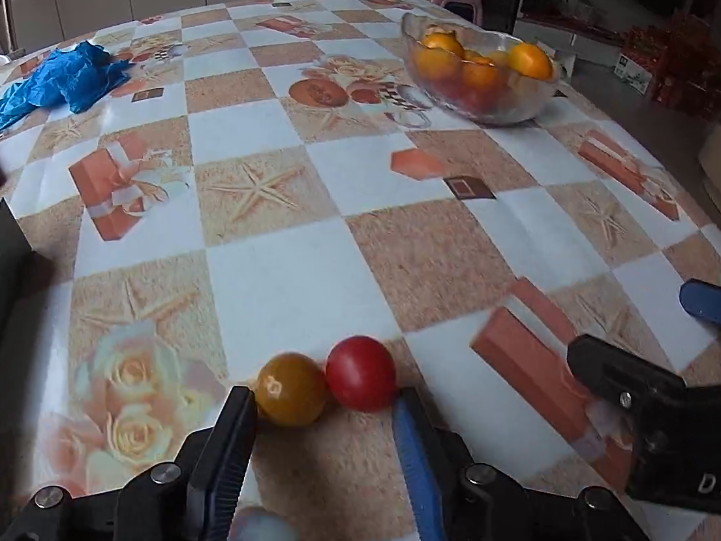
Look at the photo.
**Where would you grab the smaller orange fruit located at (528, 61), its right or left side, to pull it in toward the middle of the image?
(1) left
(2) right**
(1)

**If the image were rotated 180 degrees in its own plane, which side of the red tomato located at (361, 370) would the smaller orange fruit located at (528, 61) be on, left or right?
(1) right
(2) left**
(2)

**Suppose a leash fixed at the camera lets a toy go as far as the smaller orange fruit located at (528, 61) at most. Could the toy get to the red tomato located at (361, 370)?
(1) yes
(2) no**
(1)

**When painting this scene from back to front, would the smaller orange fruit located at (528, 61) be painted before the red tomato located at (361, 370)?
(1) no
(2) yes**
(2)

